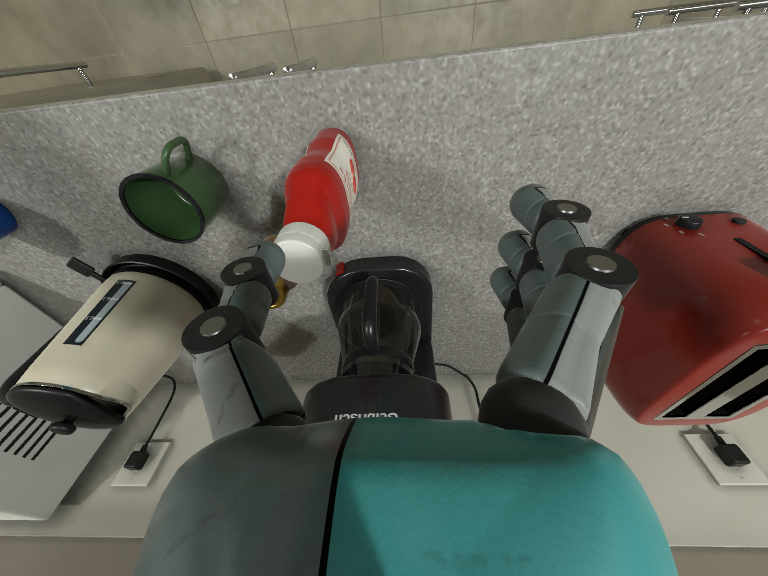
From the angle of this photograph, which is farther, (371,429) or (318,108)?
(318,108)

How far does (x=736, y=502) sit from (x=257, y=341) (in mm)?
816

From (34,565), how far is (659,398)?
42.03 inches

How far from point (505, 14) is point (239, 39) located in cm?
89.7

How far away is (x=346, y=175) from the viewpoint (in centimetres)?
27.3

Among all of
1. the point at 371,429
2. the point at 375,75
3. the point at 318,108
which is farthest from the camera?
the point at 318,108

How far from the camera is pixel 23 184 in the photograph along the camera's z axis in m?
0.372

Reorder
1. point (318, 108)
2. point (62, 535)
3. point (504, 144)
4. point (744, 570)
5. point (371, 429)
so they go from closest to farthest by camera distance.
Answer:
point (371, 429), point (318, 108), point (504, 144), point (744, 570), point (62, 535)

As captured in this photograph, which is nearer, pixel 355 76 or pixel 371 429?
pixel 371 429

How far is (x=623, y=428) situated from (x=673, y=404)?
0.262 m

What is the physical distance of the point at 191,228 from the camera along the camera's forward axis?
356 millimetres

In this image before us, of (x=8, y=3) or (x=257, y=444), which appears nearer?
(x=257, y=444)

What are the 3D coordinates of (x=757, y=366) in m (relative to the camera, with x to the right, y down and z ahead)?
(0.413, 0.087, 0.304)

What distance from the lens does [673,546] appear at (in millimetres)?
438

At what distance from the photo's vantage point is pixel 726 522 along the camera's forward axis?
0.448 metres

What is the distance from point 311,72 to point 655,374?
0.546m

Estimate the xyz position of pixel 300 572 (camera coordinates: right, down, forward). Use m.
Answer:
(-0.008, 0.027, 0.026)

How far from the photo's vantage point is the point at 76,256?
0.454 metres

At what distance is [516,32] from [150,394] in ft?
5.161

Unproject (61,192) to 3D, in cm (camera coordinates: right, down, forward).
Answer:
(-44.5, -13.2, 37.8)

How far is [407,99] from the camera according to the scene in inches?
11.74

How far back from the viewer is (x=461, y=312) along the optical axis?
530 mm

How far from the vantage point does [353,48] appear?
95.7 cm
